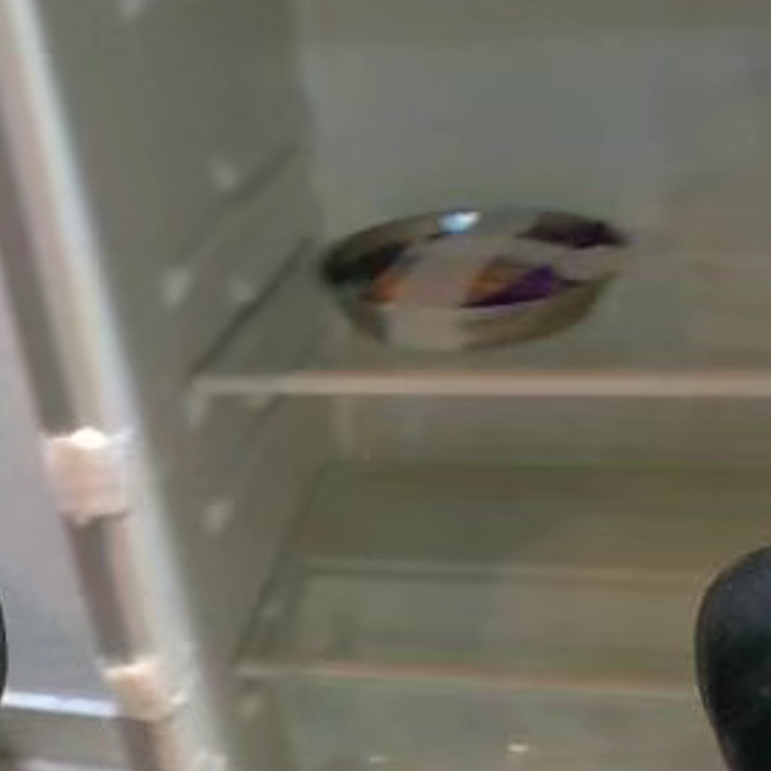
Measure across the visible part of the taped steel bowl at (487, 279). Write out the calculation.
Real span ~ 14.0 cm
Edge pixels: (326, 279), (608, 279)
Span in the image = 608 - 326 = 282 px
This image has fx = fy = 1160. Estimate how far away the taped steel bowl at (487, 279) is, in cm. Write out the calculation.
Distance from the camera = focal length * real span / span in the image = 1160 * 14.0 / 282 = 57.6 cm
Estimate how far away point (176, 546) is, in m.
0.569
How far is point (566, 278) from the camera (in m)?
0.560
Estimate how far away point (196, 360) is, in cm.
58.1
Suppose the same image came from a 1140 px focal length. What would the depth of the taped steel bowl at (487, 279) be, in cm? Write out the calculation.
Distance from the camera = focal length * real span / span in the image = 1140 * 14.0 / 282 = 56.6 cm
